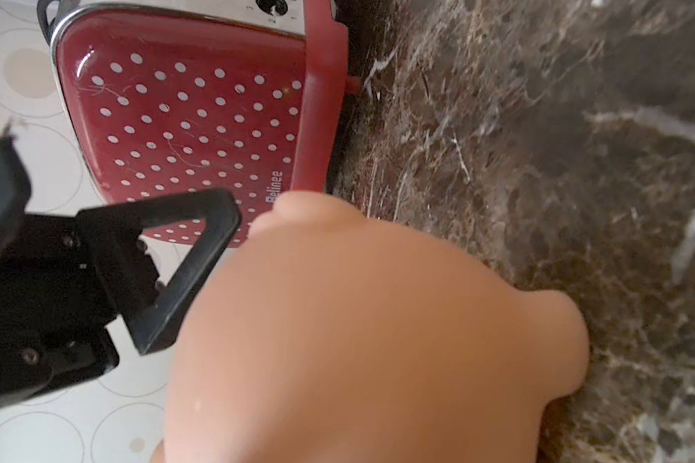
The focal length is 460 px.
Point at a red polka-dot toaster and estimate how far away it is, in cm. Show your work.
Pixel: (197, 40)
Edges: (53, 62), (346, 62)
Size in the image = 346 - 53 = 293 px
Real size: about 18.2 cm
Distance from the camera = focal length * real size / size in the image = 460 * 18.2 / 293 = 28.6 cm
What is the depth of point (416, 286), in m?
0.10
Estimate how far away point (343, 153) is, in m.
0.39
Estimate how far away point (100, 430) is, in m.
0.60
